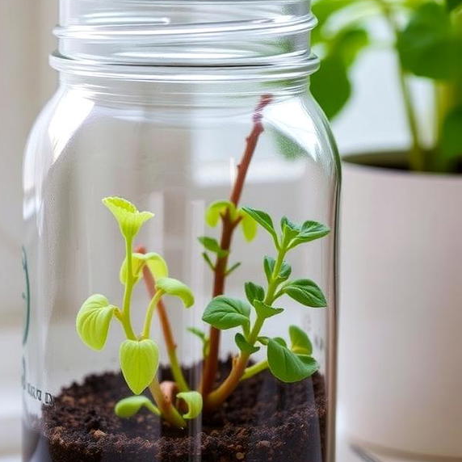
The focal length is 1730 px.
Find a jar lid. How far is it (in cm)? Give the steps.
Location: (184, 11)
Edges: (60, 9), (310, 11)
Apparent size = √((310 − 60)² + (11 − 9)²) = 250 px
True size ≈ 7.5 cm
Distance = focal length × true size / apparent size = 1730 × 7.5 / 250 = 51.9 cm
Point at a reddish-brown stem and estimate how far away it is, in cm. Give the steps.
Location: (226, 245)
Edges: (202, 392), (265, 94)
Apparent size = √((265 − 202)² + (392 − 94)²) = 305 px
True size ≈ 9.7 cm
Distance = focal length × true size / apparent size = 1730 × 9.7 / 305 = 55.0 cm
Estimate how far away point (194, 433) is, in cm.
51.4
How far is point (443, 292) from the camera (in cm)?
60.8
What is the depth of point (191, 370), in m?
0.582
